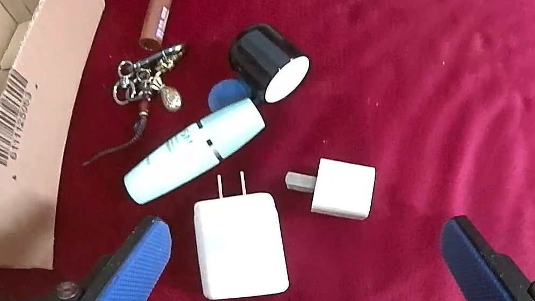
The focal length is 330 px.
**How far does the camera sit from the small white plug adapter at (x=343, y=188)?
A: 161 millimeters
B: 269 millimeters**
A

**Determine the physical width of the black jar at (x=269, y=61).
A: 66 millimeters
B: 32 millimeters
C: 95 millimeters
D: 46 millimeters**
D

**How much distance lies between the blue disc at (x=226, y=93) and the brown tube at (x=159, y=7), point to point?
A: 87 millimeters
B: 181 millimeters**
A

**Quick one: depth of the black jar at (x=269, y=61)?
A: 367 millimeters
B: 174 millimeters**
B

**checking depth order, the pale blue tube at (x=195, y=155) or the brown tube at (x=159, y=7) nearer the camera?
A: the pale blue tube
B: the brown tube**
A

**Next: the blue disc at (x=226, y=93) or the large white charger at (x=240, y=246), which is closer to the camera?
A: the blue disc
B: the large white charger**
B

